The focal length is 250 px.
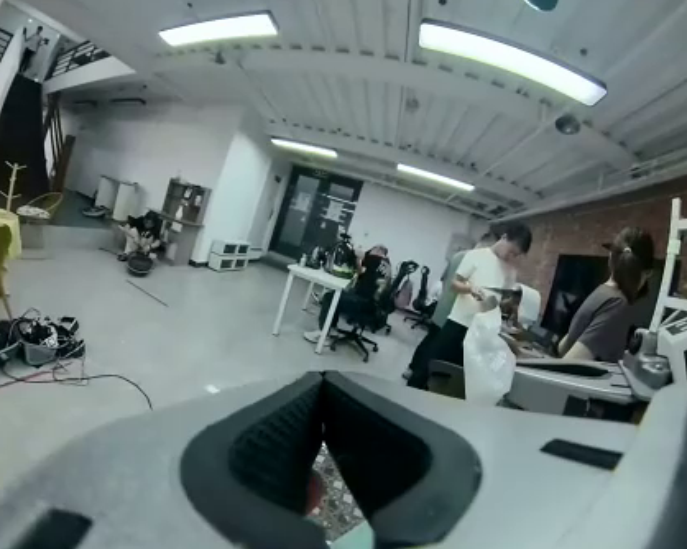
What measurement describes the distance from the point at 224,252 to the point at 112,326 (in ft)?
8.242

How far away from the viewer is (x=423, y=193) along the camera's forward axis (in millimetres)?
4598

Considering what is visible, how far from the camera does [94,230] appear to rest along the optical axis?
251.6cm

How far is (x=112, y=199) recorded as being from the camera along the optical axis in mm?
3421

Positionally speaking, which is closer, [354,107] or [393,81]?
[393,81]

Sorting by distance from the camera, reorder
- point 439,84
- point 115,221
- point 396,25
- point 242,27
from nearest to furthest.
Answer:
point 242,27 < point 396,25 < point 439,84 < point 115,221

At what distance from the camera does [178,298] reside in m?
2.397

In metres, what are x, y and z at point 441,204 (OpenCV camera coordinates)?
(1.970, -1.368, 4.720)

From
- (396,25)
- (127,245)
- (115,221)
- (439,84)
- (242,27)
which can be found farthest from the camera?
(115,221)

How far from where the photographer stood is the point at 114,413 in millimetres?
879

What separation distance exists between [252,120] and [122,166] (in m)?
2.908

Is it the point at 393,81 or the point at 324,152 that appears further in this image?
the point at 324,152

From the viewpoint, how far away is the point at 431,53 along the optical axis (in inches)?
62.34

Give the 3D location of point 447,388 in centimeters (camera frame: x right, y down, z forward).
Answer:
(71.3, 78.1, 158.8)

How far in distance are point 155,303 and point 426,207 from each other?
4708mm

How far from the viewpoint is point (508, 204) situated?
13.331ft

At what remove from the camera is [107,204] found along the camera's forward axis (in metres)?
3.423

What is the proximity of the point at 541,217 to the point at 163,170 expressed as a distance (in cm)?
635.4

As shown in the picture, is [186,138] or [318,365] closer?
[318,365]

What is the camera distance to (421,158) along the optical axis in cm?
372.0

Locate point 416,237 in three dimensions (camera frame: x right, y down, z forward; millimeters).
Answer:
(1453, -718, 4823)

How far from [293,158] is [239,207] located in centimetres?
158.2

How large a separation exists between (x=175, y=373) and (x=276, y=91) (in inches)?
137.72
